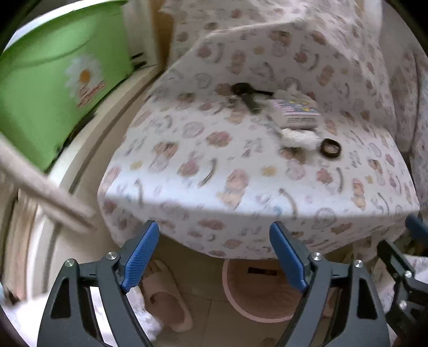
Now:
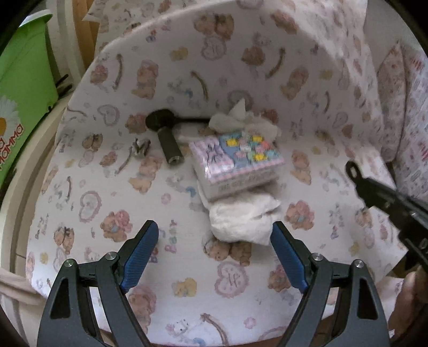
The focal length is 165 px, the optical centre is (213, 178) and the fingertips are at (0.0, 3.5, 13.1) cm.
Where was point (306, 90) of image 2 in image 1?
[333, 81]
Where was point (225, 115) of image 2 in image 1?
[284, 91]
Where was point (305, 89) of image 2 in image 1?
[332, 80]
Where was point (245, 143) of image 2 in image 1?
[298, 103]
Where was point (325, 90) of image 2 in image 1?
[345, 82]
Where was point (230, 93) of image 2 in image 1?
[286, 78]
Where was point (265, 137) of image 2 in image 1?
[309, 103]
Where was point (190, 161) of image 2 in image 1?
[264, 112]
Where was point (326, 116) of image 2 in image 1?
[348, 101]
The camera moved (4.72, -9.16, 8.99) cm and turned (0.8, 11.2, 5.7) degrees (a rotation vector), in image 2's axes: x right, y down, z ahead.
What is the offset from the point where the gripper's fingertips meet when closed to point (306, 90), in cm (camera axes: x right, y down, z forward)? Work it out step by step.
In image 1: (333, 81)
Lens distortion: too large to triangulate
Depth by eye ≈ 15.8 cm
Right of the camera ≈ 11.6 cm
Down from the camera ≈ -10.9 cm
Offset = (right, down, depth) − fingertips = (11.6, -10.9, 15.8) − (0.0, 3.5, 13.1) = (11.6, -14.4, 2.7) cm
Between the fingers? no
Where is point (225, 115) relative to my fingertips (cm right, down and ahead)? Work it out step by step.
In image 1: (284, 91)
Lens distortion: too large to triangulate
Depth by eye ≈ 17.7 cm
Right of the camera ≈ 1.4 cm
Down from the camera ≈ -7.1 cm
Offset = (right, down, depth) − fingertips = (1.4, -7.1, 17.7) − (0.0, 3.5, 13.1) = (1.4, -10.6, 4.6) cm
Between the fingers? no
